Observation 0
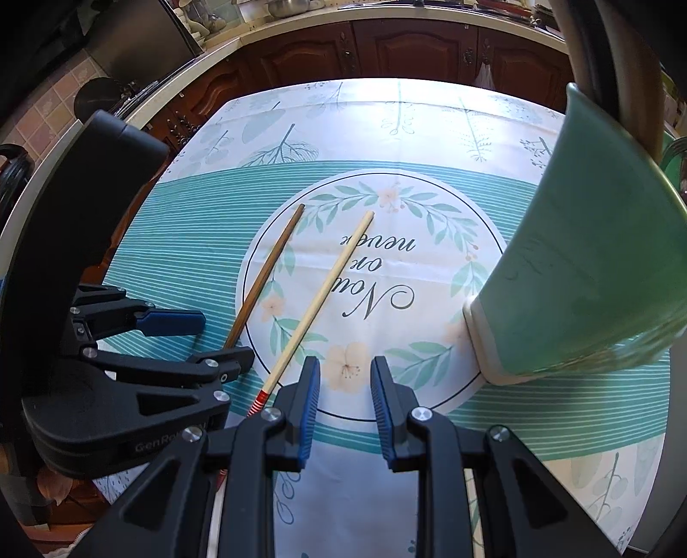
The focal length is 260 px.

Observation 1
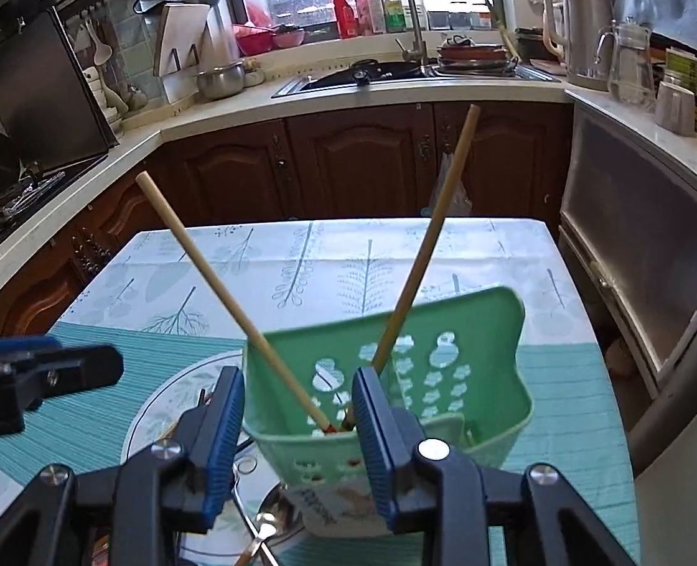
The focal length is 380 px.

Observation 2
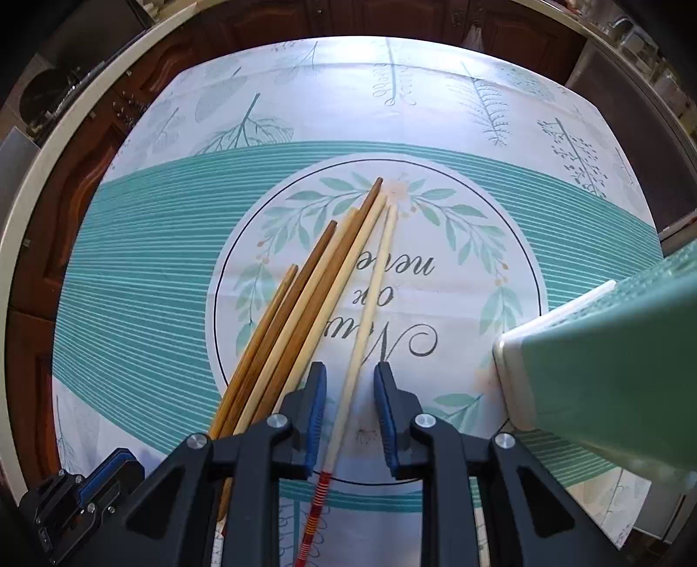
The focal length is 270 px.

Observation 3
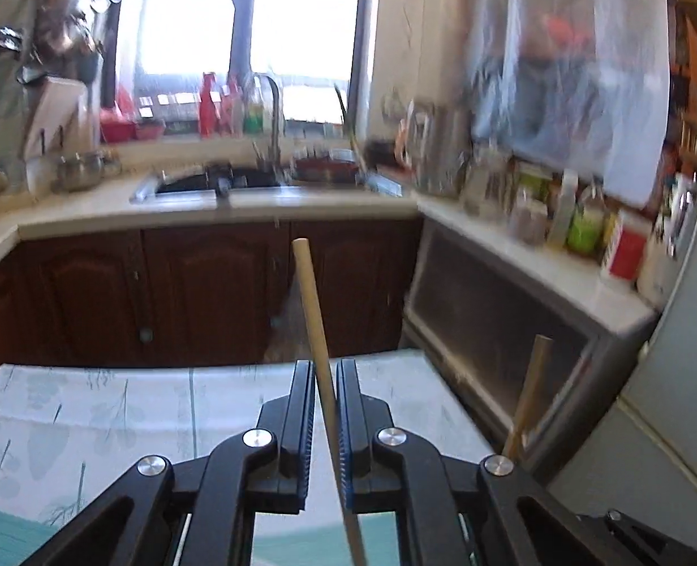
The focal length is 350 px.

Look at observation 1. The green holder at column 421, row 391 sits 20.6 centimetres from the camera.
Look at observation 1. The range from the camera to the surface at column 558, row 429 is 24.9 centimetres.
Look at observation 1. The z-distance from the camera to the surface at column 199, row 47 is 105.7 centimetres.
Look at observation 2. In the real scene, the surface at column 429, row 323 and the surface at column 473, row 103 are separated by 21.9 centimetres, point to point.
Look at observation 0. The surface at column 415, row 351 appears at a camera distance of 15.9 centimetres.
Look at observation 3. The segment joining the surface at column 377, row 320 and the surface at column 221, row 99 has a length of 97.7 centimetres.
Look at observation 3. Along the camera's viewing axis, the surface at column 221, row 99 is 111.5 centimetres out.
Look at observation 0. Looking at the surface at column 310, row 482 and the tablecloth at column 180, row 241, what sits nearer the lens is the surface at column 310, row 482.
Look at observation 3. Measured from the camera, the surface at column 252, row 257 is 83.0 centimetres away.
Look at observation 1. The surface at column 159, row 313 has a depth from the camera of 42.1 centimetres.
